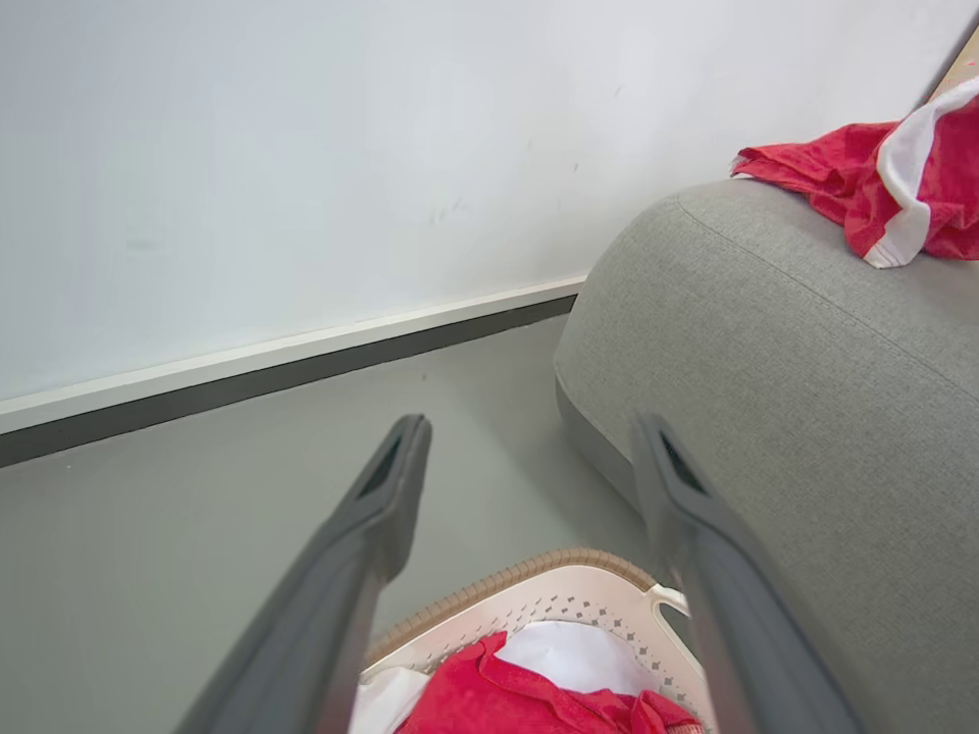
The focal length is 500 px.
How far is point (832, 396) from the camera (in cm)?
34.6
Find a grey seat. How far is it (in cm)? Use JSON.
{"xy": [914, 409], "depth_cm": 31.9}
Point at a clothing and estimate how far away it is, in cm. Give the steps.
Pixel: (946, 181)
Edge pixels: (912, 113), (958, 259)
Apparent size = √((958 - 912)² + (259 - 113)²) = 153 px
True size ≈ 11.8 cm
Depth = focal length × true size / apparent size = 500 × 11.8 / 153 = 38.6 cm
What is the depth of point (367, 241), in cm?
53.0
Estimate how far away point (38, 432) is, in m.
0.429
